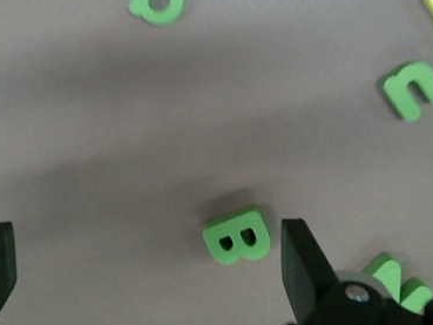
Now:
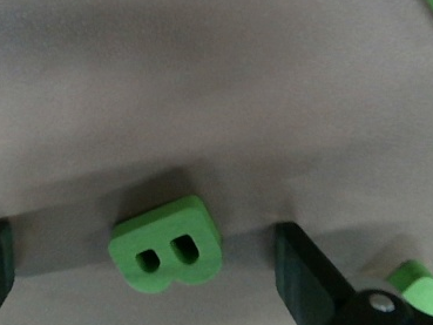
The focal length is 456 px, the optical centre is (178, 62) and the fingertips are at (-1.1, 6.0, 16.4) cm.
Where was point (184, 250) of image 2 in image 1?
[247, 237]
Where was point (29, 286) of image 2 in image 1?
[150, 257]
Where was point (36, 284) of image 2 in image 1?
[155, 256]
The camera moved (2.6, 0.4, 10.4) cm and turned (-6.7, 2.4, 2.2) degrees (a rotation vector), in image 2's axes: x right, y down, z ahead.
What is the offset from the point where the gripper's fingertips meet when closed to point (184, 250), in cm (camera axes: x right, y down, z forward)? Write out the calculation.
In image 1: (247, 237)
Lens distortion: small
Without the rotation = (247, 237) rotated by (6.7, -2.4, -2.2) degrees = (231, 175)
Parallax in y = 175 - 250 = -75 px
Pixels from centre = 175 - 62 = 113 px
Depth = (focal length · move down - pixels from centre · move ahead) / parallax = (456 · 0.4 - 113 · 10.4) / (-75) = (182.4 - 1175.2) / (-75) = -992.8 / (-75) = 13.2 cm
Right of the camera = (x - centre x) · depth / focal length = (184 - 178) · 13.2 / 456 = 0.2 cm
Down from the camera = (y - centre y) · depth / focal length = (250 - 62) · 13.2 / 456 = 5.4 cm
From the fingertips = (right, down, depth) - fingertips = (0.2, 5.4, 13.2) - (-1.1, 6.0, 16.4) = (1.3, -0.6, -3.2) cm
Is that point where the fingertips would close? maybe
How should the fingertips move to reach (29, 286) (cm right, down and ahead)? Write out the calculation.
In image 1: (150, 257)
Lens distortion: small
Without the rotation = (150, 257) rotated by (6.7, -2.4, -2.2) degrees = (139, 198)
Parallax in x = 139 - 29 = 110 px
Pixels from centre = 139 - 178 = -39 px
Depth = (focal length · move right - pixels from centre · move ahead) / parallax = (456 · 2.6 - (-39) · 10.4) / 110 = (1185.6 - (-405.6)) / 110 = 1591.2 / 110 = 14.5 cm
Right of the camera = (x - centre x) · depth / focal length = (29 - 178) · 14.5 / 456 = -4.7 cm
Down from the camera = (y - centre y) · depth / focal length = (286 - 62) · 14.5 / 456 = 7.1 cm
From the fingertips = (right, down, depth) - fingertips = (-4.7, 7.1, 14.5) - (-1.1, 6.0, 16.4) = (-3.6, 1.1, -1.9) cm
Is that point where the fingertips would close? maybe
